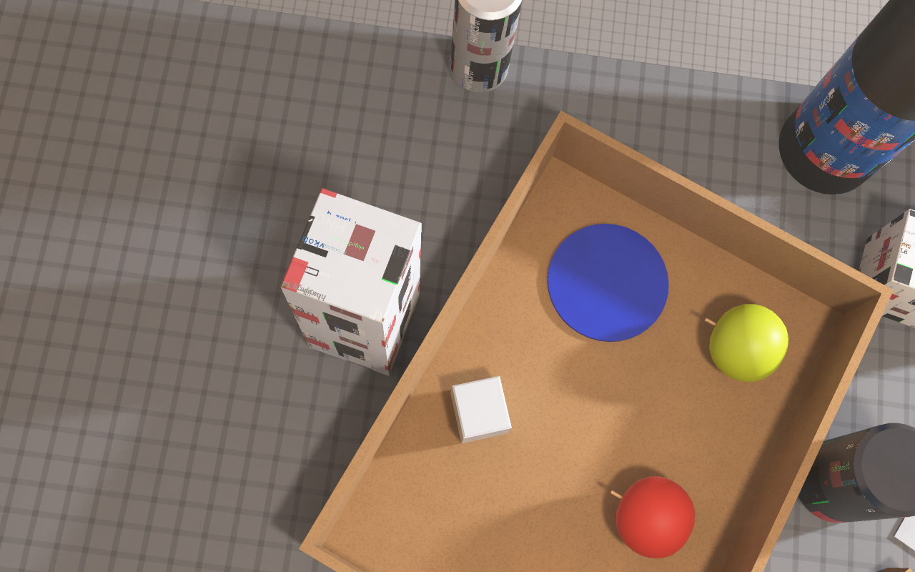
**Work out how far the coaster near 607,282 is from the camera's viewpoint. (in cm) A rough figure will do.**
85 cm

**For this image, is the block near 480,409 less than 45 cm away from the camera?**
No

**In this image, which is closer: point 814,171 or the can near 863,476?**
The can near 863,476

